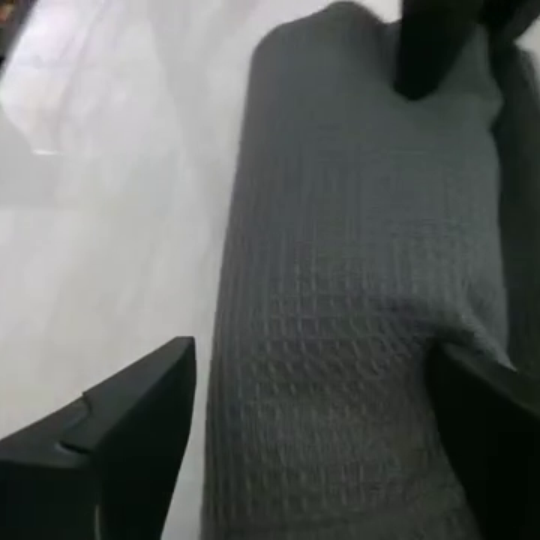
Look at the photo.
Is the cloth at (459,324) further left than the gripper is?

Nope

